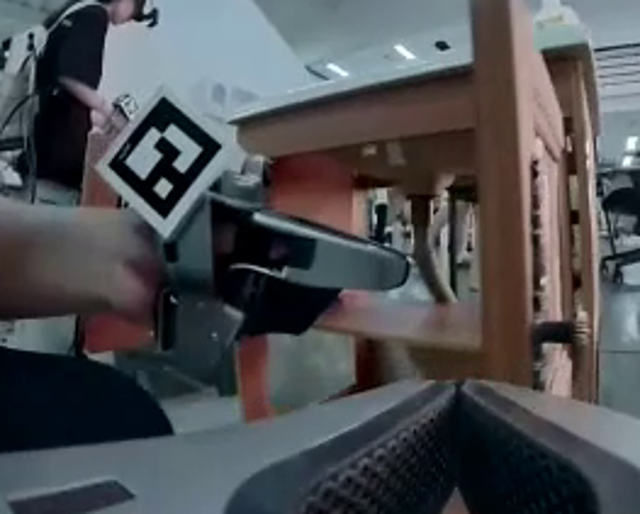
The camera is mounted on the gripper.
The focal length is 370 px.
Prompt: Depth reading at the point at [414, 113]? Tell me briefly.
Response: Approximately 43.0 cm.

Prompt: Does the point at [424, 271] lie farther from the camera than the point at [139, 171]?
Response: Yep.

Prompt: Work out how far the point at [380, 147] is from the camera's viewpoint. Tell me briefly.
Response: Looks like 50.2 cm.

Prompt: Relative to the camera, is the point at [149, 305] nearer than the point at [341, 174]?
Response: Yep.

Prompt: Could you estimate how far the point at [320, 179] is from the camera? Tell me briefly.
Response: The point at [320, 179] sits about 81.6 cm away.

